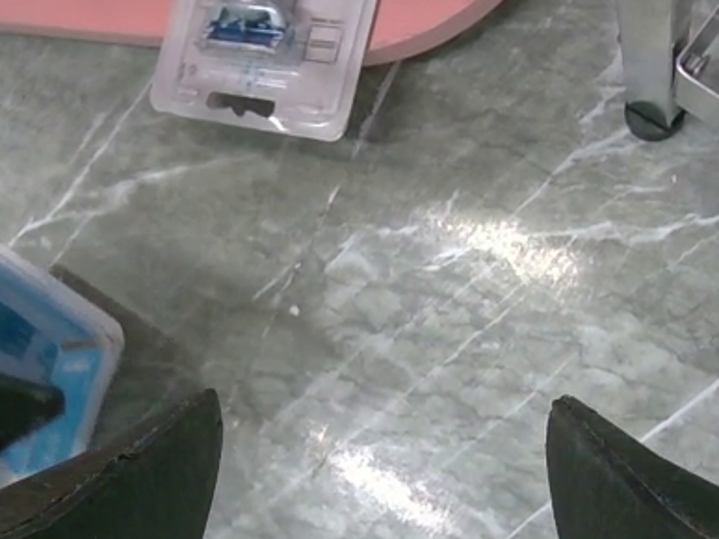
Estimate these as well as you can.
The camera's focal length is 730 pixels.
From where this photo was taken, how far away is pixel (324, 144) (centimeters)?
35.2 cm
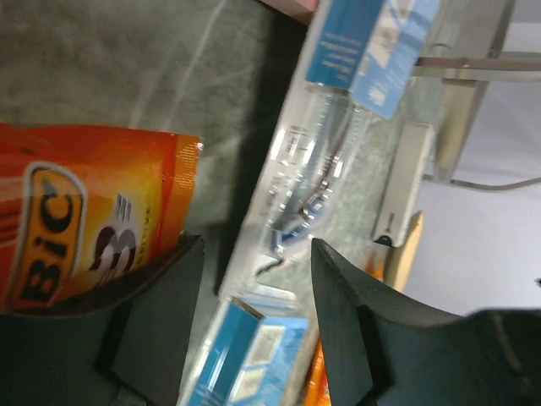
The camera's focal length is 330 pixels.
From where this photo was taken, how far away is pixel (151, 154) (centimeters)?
10.1 cm
